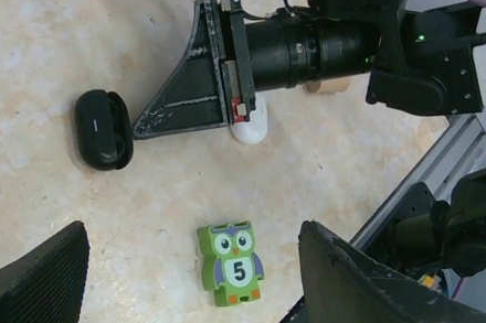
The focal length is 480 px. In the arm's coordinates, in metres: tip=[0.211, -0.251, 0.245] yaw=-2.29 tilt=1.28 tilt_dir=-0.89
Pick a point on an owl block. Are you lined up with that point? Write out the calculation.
Owl block: pixel (233, 271)
Where the gripper would land if lowered straight down: (29, 299)
Offset right in the picture ≈ 0.162 m
Offset up in the picture ≈ 0.032 m
Picture right, in the arm's axes = (cos(yaw), sin(yaw)) = (cos(-2.29), sin(-2.29)) = (-0.659, -0.752)
Picture up, in the arm's axes = (-sin(yaw), cos(yaw)) = (0.752, -0.659)
Move = offset right × picture right + offset up × picture up = 0.162 × (-0.659, -0.752) + 0.032 × (0.752, -0.659) = (-0.083, -0.143) m
Target = tip + move = (0.211, -0.251) + (-0.083, -0.143) = (0.128, -0.394) m
Distance to move = √((-0.083)² + (-0.143)²) = 0.165 m
Lined up (within 0.02 m)? 0.165 ≥ 0.02, so no
